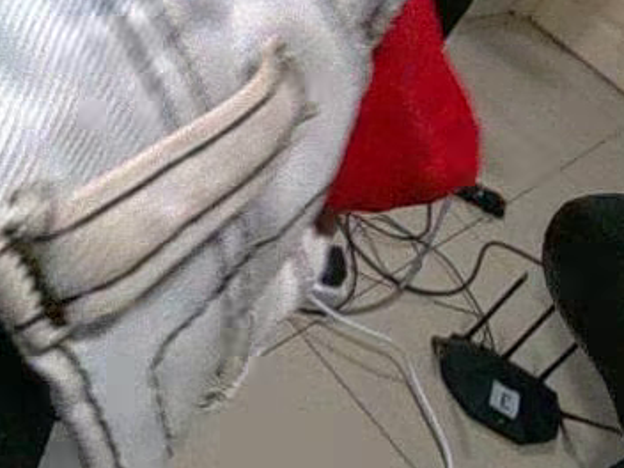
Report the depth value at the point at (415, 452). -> 965mm, roughly.
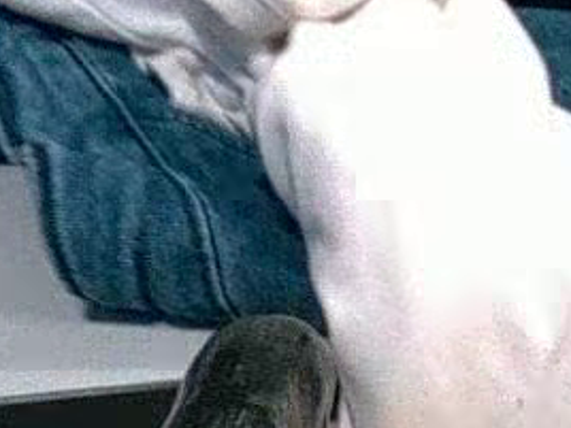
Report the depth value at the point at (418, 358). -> 148mm, roughly.
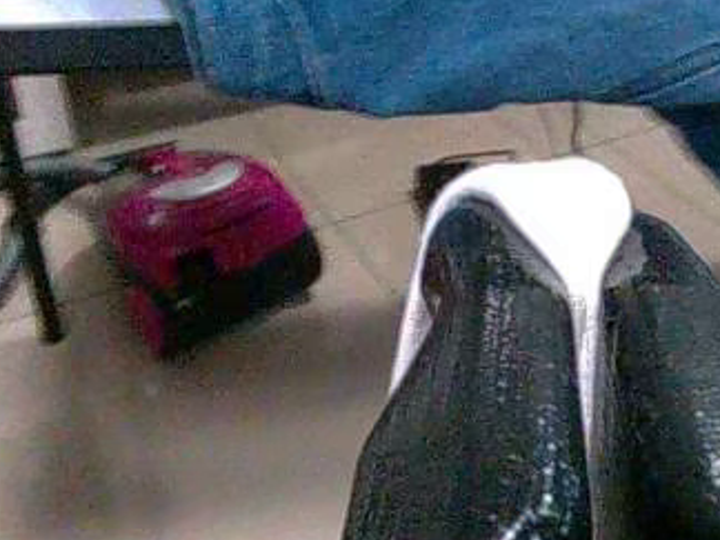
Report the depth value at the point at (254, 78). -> 265mm, roughly.
